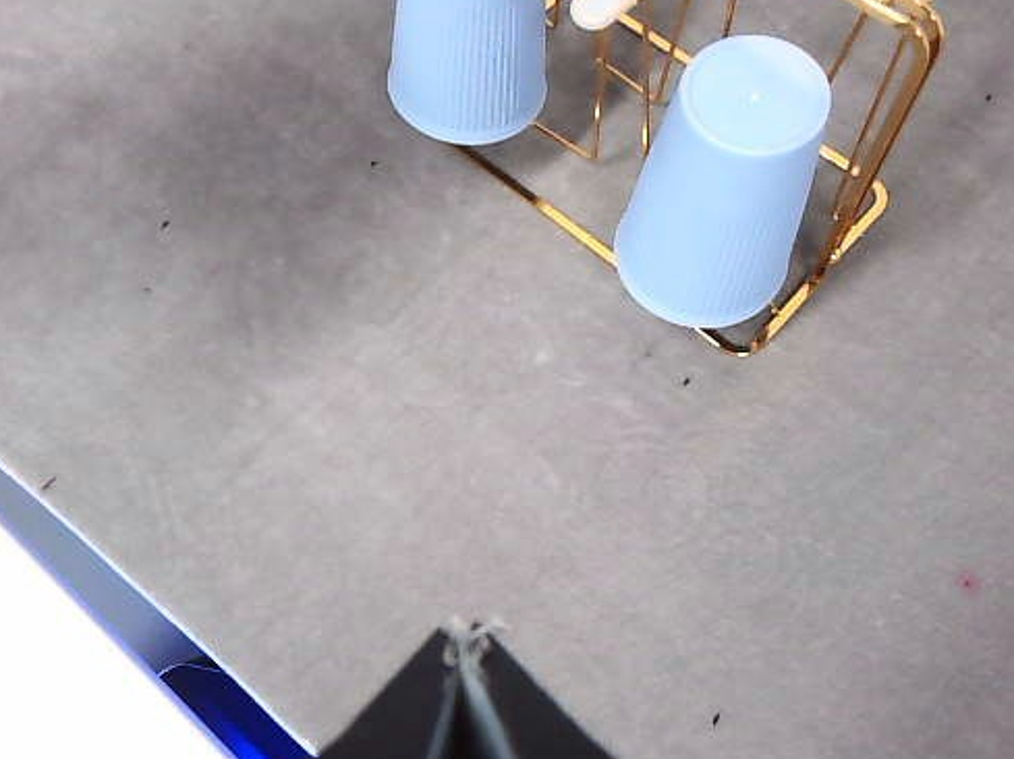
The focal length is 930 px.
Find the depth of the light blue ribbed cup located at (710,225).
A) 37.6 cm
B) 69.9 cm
A
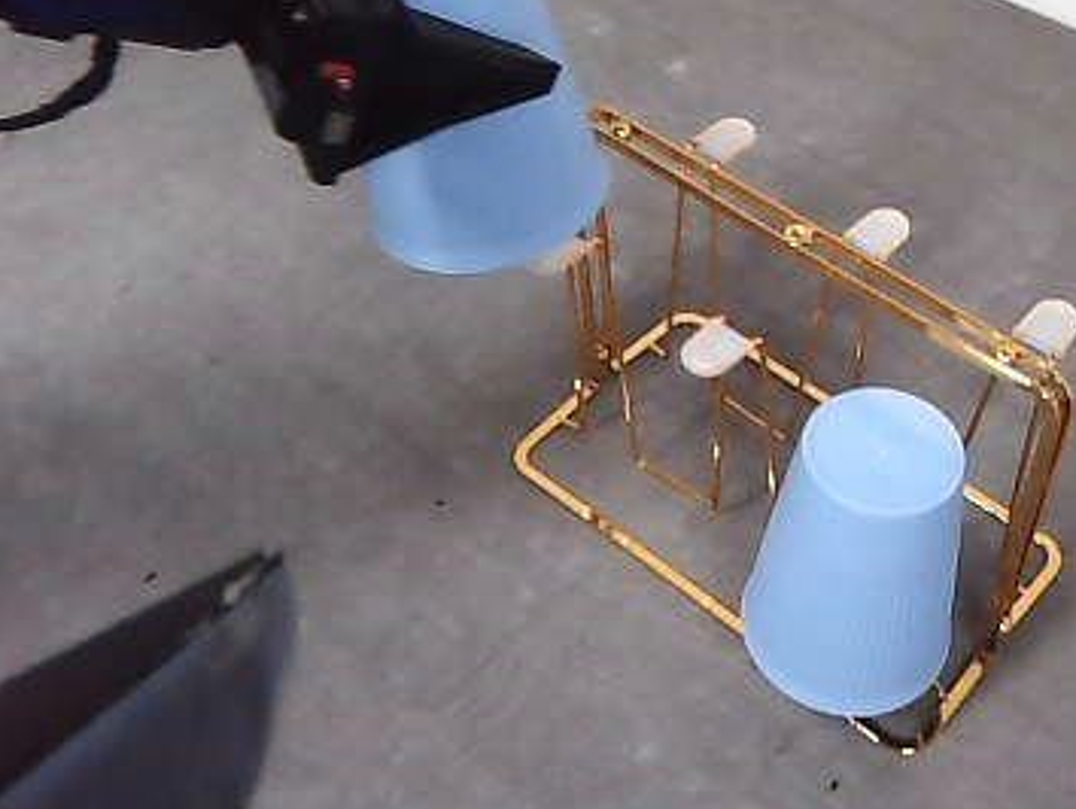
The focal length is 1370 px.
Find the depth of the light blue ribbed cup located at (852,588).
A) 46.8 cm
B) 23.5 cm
A
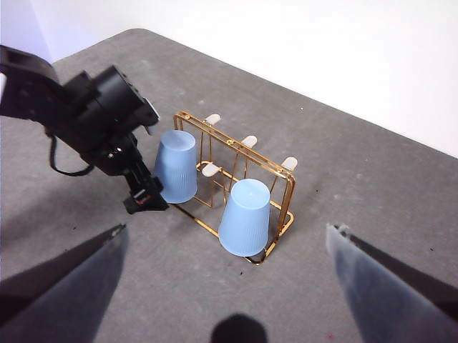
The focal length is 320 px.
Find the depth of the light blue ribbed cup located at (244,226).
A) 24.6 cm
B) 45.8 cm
B
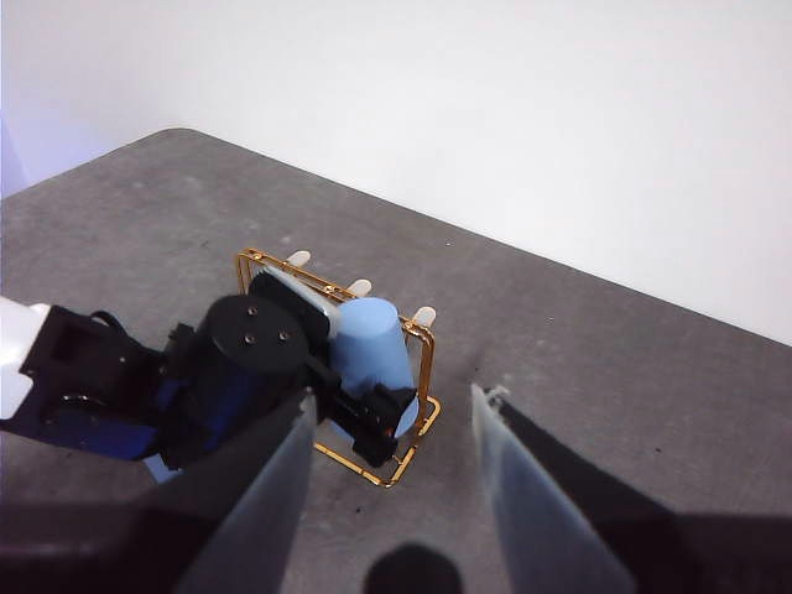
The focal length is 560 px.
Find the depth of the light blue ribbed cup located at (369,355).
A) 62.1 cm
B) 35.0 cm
B
